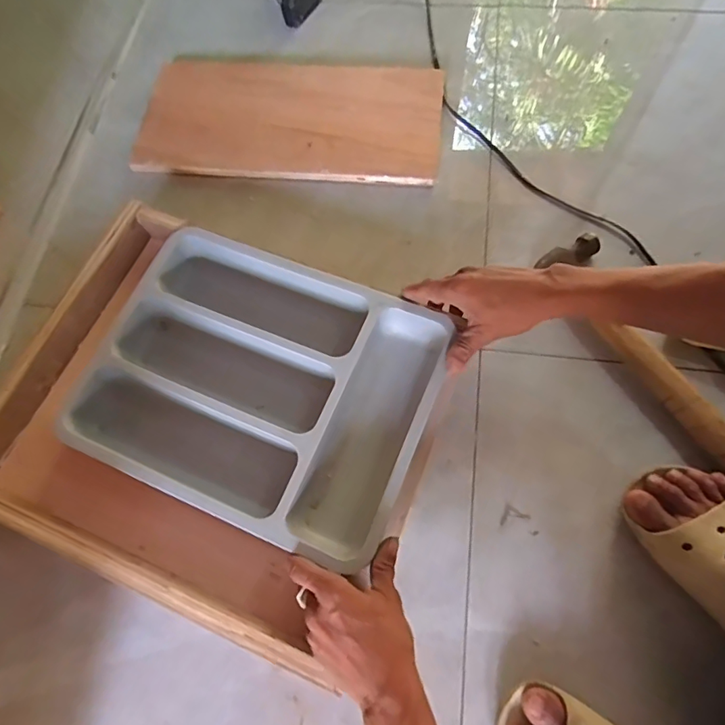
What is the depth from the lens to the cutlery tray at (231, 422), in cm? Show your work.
Edge pixels: (112, 329), (413, 458)
Physical size parallel to the image plane ≈ 36.7 cm
Size in pixels = sqrt((413 - 112)^2 + (458 - 329)^2) = 327 px
Focal length ≈ 490 px
Depth = focal length * physical size / size in pixels = 490 * 36.7 / 327 = 55.0 cm
